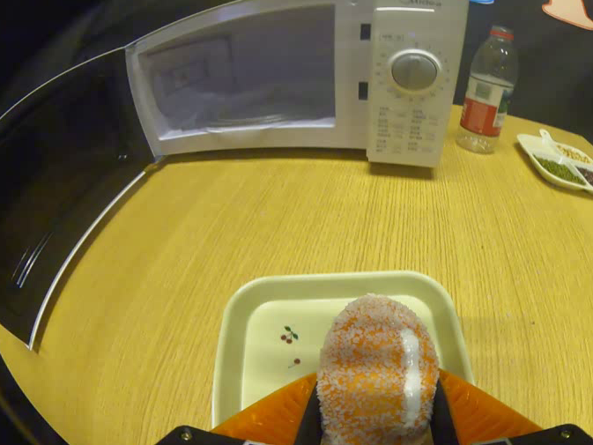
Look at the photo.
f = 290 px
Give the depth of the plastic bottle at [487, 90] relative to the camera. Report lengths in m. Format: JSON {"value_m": 0.255}
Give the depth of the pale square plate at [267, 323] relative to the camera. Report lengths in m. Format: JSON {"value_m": 0.183}
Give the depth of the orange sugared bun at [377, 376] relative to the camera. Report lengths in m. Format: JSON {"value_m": 0.094}
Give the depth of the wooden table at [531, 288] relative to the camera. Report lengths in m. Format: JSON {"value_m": 0.157}
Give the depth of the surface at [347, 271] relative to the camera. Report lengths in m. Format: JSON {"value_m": 0.204}
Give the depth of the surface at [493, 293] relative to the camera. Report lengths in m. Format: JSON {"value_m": 0.163}
